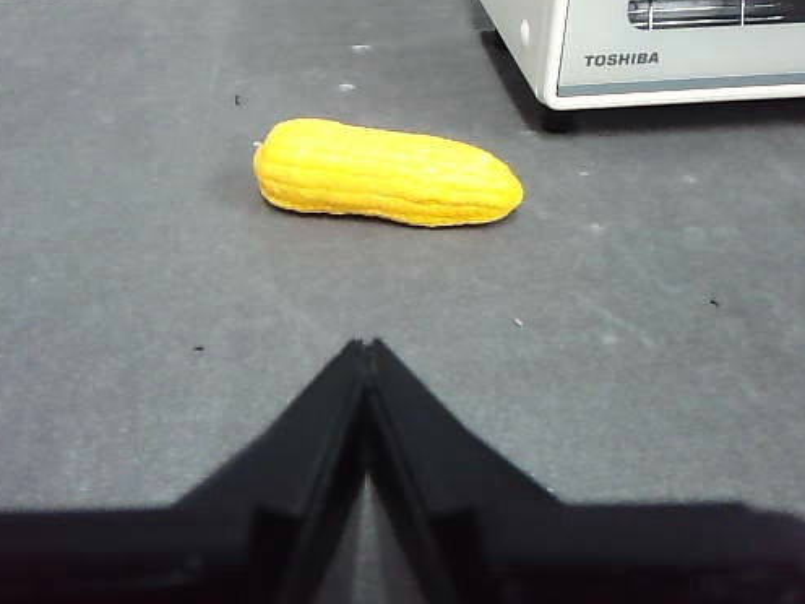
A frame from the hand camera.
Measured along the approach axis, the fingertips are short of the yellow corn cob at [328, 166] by 9.3 inches.
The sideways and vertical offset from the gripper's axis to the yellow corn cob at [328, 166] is 0.7 inches left and 1.2 inches down.
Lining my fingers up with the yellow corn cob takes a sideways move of 0.7 inches left.
